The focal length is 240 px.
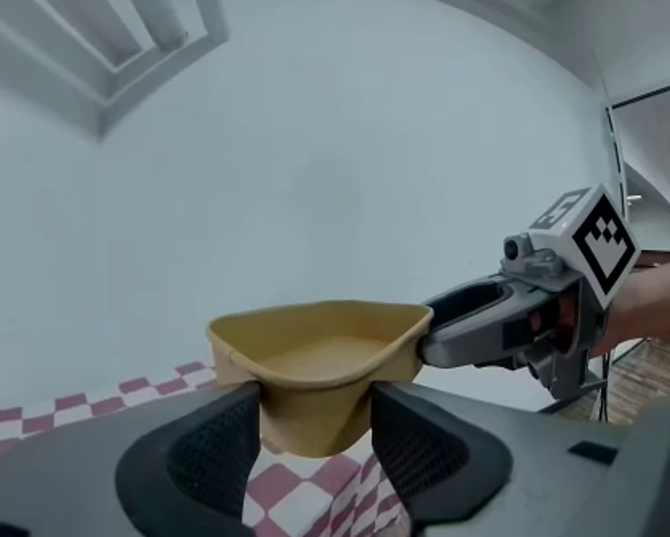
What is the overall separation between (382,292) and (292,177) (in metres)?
0.555

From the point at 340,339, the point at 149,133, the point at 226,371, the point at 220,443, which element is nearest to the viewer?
the point at 220,443

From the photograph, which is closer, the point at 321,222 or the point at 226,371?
the point at 226,371

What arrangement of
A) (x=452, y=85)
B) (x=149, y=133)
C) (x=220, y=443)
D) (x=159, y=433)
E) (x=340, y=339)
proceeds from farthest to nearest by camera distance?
(x=452, y=85) > (x=149, y=133) > (x=340, y=339) > (x=220, y=443) > (x=159, y=433)

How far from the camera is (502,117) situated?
99.4 centimetres

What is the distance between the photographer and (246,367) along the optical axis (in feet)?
0.346

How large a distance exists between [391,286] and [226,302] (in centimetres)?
63.4

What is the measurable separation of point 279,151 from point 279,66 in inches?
15.16

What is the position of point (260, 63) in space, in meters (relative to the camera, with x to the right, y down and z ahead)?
(-0.286, -0.831, 0.768)

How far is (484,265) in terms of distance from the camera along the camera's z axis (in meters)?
1.028

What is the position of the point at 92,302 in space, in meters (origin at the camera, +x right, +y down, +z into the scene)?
(-0.996, 0.145, 0.720)

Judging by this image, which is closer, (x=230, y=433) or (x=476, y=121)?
(x=230, y=433)

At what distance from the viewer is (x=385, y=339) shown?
22.6 centimetres

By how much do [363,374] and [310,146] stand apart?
0.891 m

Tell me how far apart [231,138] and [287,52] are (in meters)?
0.457

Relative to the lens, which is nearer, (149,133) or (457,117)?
(149,133)

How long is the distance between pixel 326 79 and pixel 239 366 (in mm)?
1081

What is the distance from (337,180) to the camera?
0.868 m

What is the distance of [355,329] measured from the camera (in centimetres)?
24.1

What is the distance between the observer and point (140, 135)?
0.705 m

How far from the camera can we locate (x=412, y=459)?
0.267 feet

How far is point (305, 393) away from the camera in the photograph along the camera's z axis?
0.103 meters

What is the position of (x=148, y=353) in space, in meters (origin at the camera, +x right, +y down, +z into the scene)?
(-0.746, 0.349, 0.787)
